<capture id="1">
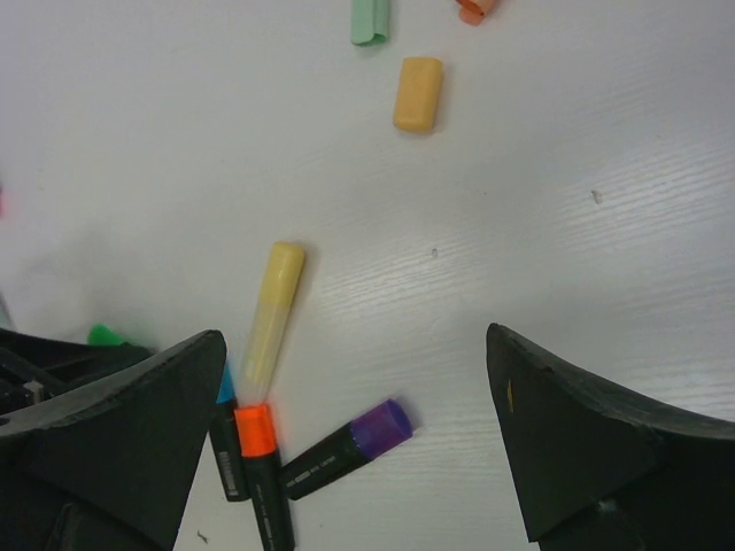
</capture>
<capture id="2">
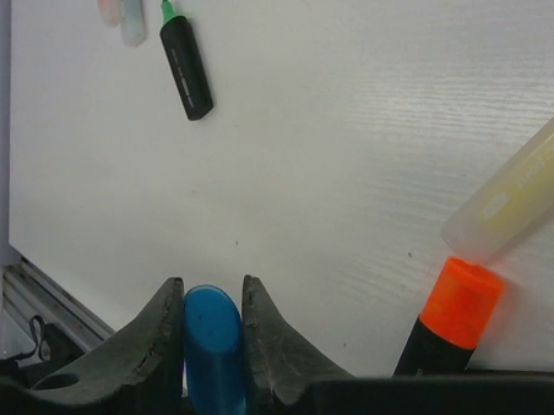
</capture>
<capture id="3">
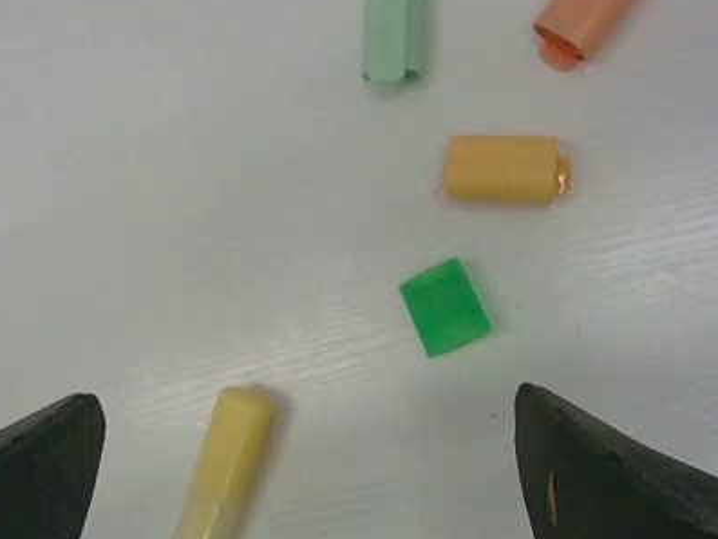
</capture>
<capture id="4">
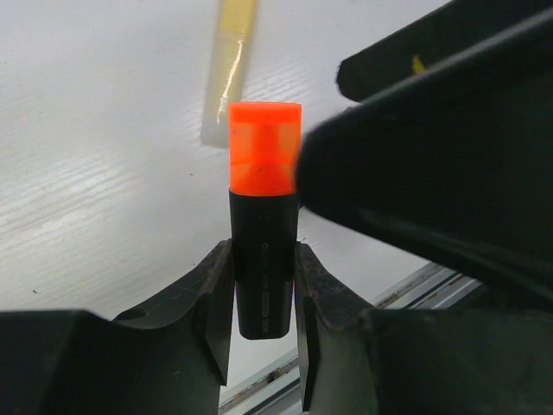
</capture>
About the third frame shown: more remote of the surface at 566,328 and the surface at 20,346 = the surface at 20,346
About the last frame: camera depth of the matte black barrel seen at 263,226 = 13.2 cm
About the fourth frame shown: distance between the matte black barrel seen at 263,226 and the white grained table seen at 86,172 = 15.7 cm
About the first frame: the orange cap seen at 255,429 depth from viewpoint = 31.3 cm
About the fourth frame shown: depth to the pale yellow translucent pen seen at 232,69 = 25.1 cm
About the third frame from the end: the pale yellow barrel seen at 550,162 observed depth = 18.6 cm
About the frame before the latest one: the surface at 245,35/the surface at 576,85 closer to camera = the surface at 576,85
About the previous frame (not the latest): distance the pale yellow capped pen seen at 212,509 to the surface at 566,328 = 15.5 cm
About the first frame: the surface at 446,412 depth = 27.0 cm
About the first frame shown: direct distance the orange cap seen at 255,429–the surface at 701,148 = 30.8 cm
